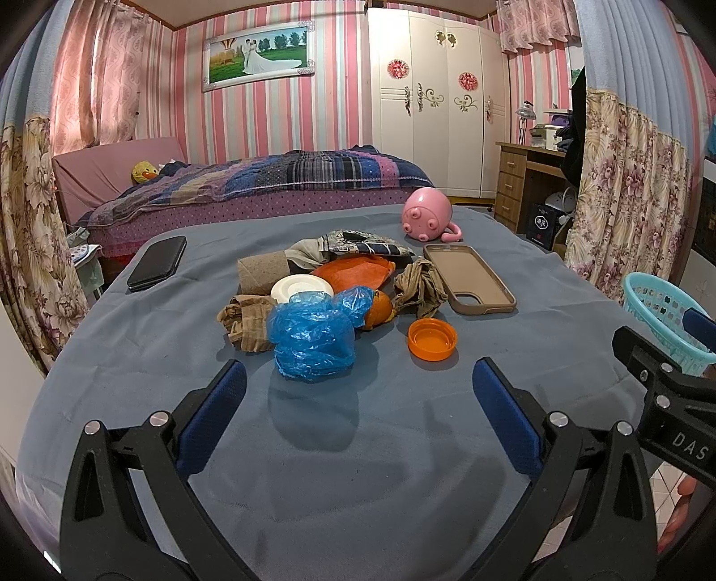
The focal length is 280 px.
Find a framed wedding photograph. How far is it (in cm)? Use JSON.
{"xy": [264, 59], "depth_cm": 222.2}
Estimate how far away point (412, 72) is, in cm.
205.4
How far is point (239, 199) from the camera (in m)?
1.185
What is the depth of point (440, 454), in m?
0.134
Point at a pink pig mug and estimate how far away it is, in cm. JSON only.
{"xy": [426, 216], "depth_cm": 39.6}
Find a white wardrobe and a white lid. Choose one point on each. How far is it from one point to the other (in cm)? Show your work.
White wardrobe: at (436, 119), depth ≈ 231.2 cm
White lid: at (287, 287), depth ≈ 25.7 cm
Gap across the image ≈ 183.9 cm
Depth gap = 231.2 - 25.7 = 205.5 cm
Total distance = sqrt(gap across the image^2 + depth gap^2) = sqrt(183.9^2 + 205.5^2) = 275.8 cm
